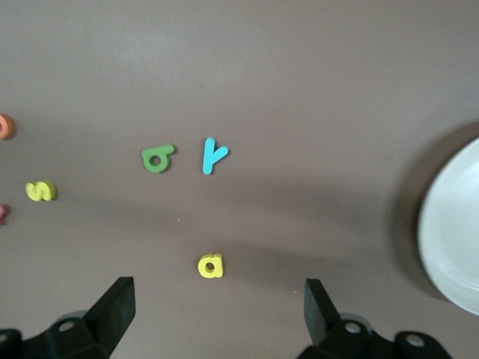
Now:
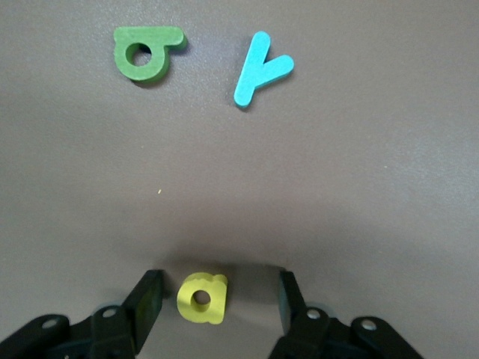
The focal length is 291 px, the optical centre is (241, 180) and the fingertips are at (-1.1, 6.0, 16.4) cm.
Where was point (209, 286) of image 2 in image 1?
[212, 260]
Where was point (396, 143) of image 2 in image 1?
[286, 168]
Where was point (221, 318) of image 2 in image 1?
[221, 274]
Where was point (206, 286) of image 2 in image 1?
[210, 260]
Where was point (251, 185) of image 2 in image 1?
[221, 208]
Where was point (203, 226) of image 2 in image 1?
[204, 232]
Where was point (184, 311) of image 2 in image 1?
[203, 273]
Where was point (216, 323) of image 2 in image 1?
[219, 277]
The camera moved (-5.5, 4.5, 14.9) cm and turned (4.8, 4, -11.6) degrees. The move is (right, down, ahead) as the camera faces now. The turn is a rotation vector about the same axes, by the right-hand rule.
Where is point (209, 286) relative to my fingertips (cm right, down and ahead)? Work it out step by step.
Same point in image 1: (212, 260)
Lens distortion: small
Without the rotation = (212, 260) rotated by (-4.8, -4, 11.6) degrees = (172, 278)
Disparity in x = 172 - 209 = -37 px
Pixels from centre = 172 - 241 = -69 px
Depth = (focal length * move right - pixels from centre * move ahead) / disparity = (291 * (-5.5) - (-69) * 14.9) / (-37) = (-1600.5 - (-1028.1)) / (-37) = -572.4 / (-37) = 15.5 cm
Right of the camera = (x - centre x) * depth / focal length = (209 - 241) * 15.5 / 291 = -1.7 cm
Down from the camera = (y - centre y) * depth / focal length = (286 - 180) * 15.5 / 291 = 5.6 cm
From the fingertips = (right, down, depth) - fingertips = (-1.7, 5.6, 15.5) - (-1.1, 6.0, 16.4) = (-0.6, -0.4, -0.9) cm
Between the fingers? yes
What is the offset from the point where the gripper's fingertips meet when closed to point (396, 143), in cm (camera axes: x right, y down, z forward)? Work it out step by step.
Same point in image 1: (286, 168)
Lens distortion: small
Without the rotation = (286, 168) rotated by (-4.8, -4, 11.6) degrees = (265, 199)
Disparity in x = 265 - 396 = -131 px
Pixels from centre = 265 - 241 = 24 px
Depth = (focal length * move right - pixels from centre * move ahead) / disparity = (291 * (-5.5) - 24 * 14.9) / (-131) = (-1600.5 - 357.6) / (-131) = -1958.1 / (-131) = 14.9 cm
Right of the camera = (x - centre x) * depth / focal length = (396 - 241) * 14.9 / 291 = 7.9 cm
Down from the camera = (y - centre y) * depth / focal length = (143 - 180) * 14.9 / 291 = -1.9 cm
From the fingertips = (right, down, depth) - fingertips = (7.9, -1.9, 14.9) - (-1.1, 6.0, 16.4) = (9.0, -7.9, -1.5) cm
Between the fingers? no
